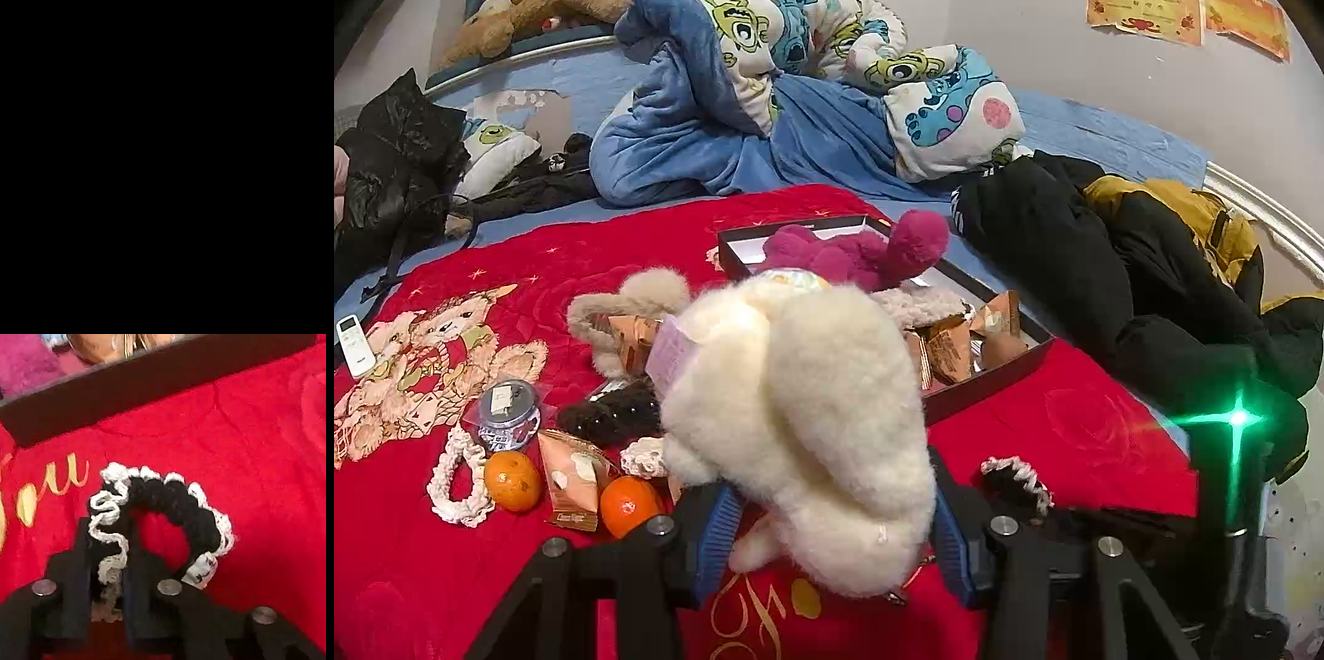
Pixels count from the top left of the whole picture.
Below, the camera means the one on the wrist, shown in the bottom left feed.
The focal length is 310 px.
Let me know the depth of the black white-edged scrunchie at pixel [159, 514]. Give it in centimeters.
13.3 centimeters.
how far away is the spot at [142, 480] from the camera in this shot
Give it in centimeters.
12.8 centimeters.
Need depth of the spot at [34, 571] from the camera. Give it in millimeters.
123 millimeters.
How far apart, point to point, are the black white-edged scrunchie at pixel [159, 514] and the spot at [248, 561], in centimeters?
4.3 centimeters.
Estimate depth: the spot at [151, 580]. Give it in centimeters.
8.9 centimeters.
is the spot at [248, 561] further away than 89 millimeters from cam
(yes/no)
Yes.
